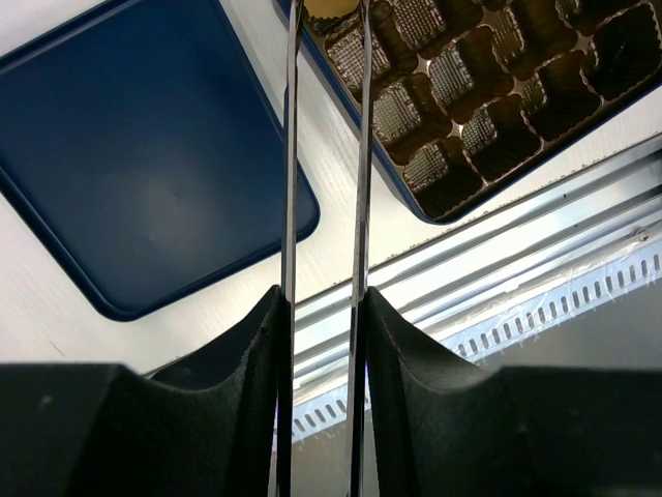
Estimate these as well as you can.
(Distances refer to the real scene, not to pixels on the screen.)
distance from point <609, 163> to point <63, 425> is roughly 15.1in
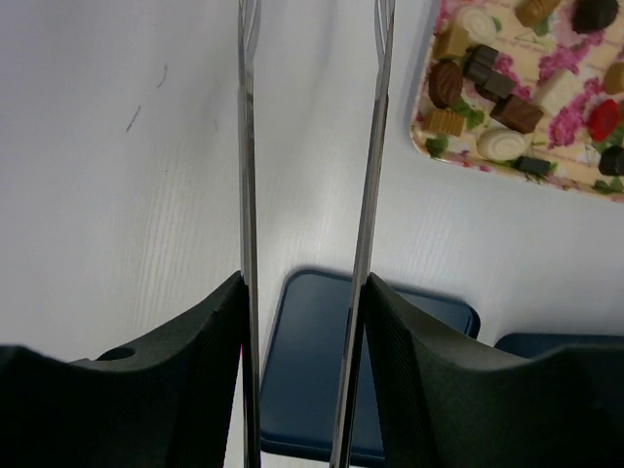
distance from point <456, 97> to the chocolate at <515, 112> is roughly 2.0in
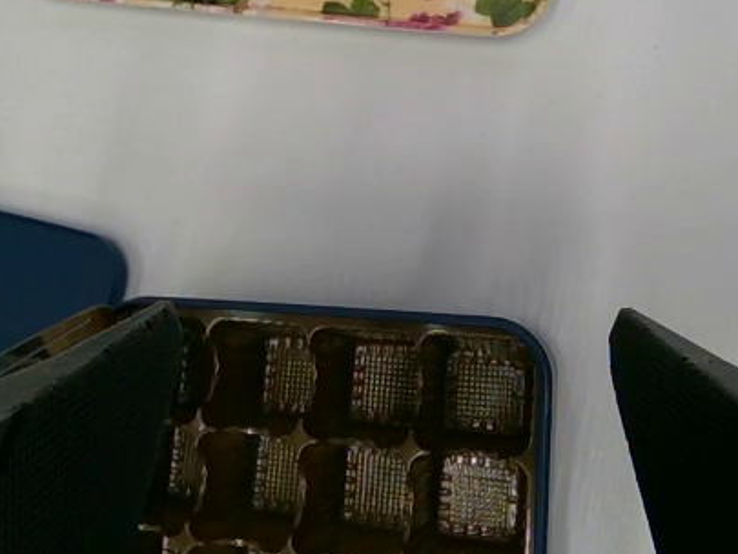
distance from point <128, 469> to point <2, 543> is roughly 1.5in
